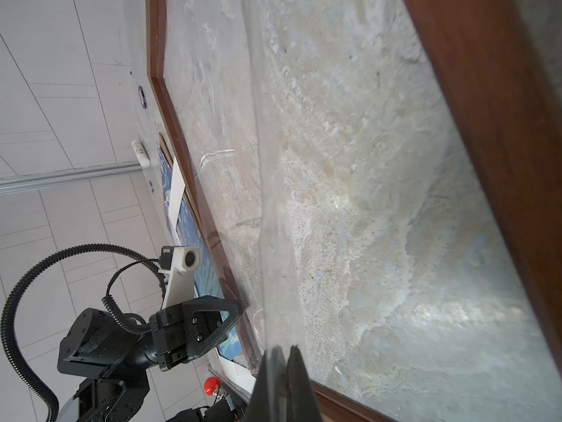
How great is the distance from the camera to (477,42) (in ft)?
0.24

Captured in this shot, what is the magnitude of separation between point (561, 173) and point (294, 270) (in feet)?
0.51

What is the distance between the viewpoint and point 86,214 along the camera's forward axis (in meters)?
0.82

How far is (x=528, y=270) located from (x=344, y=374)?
138 millimetres

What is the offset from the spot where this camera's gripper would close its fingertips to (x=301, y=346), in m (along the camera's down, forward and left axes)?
(0.059, 0.117, -0.018)

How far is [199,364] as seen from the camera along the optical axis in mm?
795

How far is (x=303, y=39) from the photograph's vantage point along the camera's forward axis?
0.13 metres

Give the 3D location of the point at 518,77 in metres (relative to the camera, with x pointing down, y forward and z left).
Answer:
(-0.035, 0.068, -0.067)

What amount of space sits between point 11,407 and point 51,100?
74.4 cm

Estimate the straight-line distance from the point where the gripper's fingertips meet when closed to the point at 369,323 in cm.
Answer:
6.8

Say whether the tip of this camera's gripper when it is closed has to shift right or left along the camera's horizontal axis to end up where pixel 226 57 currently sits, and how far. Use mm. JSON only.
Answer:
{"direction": "left", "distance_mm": 46}

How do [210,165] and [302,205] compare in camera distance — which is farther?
[210,165]

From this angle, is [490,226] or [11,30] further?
[11,30]

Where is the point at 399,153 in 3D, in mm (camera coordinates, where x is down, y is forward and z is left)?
(-22, 100, -50)

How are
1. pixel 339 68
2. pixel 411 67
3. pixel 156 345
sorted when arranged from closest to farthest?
pixel 411 67
pixel 339 68
pixel 156 345

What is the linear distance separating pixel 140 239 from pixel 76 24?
58.8cm

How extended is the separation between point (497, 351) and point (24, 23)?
29.51 inches

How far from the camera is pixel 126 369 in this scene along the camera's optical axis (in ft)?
1.07

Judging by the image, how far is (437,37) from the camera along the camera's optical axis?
8.1 centimetres

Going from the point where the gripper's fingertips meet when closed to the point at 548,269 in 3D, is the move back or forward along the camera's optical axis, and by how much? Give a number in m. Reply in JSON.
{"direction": "back", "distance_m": 0.022}

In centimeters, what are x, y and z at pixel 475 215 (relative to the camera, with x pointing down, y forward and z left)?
(0.2, 8.2, -6.9)

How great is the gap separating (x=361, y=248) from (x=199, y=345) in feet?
0.88

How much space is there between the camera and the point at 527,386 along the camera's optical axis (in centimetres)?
7.9

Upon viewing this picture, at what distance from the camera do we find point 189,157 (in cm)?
35.6

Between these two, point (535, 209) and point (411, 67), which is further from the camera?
point (411, 67)

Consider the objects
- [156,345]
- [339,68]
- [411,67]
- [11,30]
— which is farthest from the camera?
[11,30]

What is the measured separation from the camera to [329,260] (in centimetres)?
15.3
